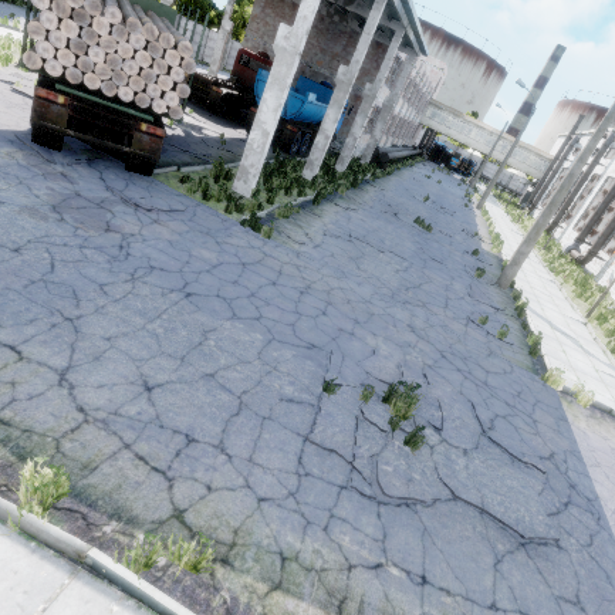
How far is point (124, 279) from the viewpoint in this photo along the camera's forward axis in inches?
303

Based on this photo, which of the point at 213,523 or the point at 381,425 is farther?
the point at 381,425

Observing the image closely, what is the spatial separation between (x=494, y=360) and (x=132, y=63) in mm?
10812

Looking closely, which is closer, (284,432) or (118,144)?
(284,432)

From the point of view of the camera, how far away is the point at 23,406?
4882 mm

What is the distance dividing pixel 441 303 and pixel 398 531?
28.7 feet

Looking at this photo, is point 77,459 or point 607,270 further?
point 607,270

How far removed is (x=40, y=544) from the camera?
3819mm

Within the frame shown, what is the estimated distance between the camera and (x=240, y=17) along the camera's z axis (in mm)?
62788

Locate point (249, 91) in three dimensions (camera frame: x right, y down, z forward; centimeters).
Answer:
(-364, -1385, 2947)

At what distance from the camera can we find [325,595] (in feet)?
14.1

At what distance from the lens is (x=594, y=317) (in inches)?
720

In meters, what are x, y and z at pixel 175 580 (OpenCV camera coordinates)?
(-1.11, 2.32, 3.95)

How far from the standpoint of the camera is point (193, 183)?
13574 mm

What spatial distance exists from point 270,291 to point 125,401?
14.5ft

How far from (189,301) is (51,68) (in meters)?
6.30

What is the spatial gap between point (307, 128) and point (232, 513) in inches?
948

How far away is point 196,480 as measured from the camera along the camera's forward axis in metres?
4.87

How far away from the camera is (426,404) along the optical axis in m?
7.81

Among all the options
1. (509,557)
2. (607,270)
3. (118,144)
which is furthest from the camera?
(607,270)

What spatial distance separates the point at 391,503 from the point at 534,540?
219 cm

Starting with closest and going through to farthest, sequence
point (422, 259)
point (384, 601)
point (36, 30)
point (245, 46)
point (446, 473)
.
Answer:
1. point (384, 601)
2. point (446, 473)
3. point (36, 30)
4. point (422, 259)
5. point (245, 46)

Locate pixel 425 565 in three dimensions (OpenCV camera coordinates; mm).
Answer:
(1324, 2879, 4985)
